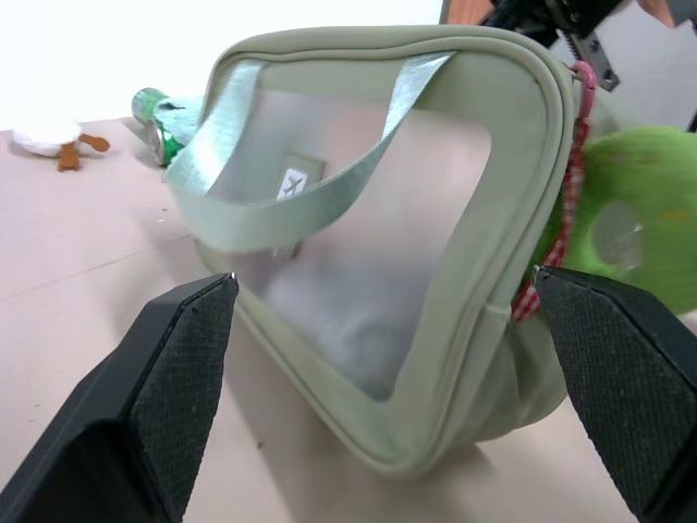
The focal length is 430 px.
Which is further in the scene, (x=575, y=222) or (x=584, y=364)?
(x=575, y=222)

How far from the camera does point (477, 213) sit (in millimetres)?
126

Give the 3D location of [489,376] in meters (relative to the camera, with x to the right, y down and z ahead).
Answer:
(0.044, 0.036, 0.134)

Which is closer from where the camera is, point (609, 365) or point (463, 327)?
point (609, 365)

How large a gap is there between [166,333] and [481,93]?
11.0 centimetres

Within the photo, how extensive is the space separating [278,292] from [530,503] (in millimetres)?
153

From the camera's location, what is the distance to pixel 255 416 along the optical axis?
21.6 centimetres

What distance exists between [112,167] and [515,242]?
486 millimetres

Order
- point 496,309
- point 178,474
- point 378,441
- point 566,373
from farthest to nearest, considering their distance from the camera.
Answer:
point 378,441, point 496,309, point 566,373, point 178,474

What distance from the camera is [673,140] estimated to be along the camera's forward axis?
0.111 m

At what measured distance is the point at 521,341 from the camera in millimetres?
132

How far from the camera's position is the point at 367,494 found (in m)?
0.189

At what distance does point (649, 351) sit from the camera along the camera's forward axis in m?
0.065

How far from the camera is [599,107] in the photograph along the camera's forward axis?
0.121m

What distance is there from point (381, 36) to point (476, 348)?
11.1 centimetres

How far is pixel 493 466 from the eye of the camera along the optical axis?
0.687 feet

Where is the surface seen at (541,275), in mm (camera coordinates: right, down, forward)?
(45, 3, 99)

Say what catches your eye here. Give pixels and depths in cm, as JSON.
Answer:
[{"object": "keychain", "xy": [637, 207], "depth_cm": 11.4}]
